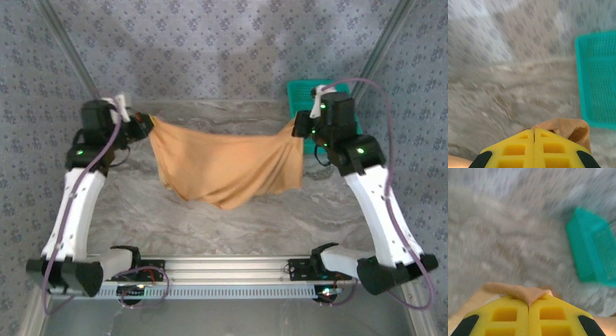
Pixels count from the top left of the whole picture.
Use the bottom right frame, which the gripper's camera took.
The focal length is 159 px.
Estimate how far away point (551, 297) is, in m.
0.079
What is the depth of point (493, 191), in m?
0.585
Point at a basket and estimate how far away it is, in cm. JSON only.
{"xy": [596, 249], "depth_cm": 83.3}
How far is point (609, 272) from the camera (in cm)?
76.4
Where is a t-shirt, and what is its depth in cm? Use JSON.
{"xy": [524, 293], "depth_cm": 8.2}
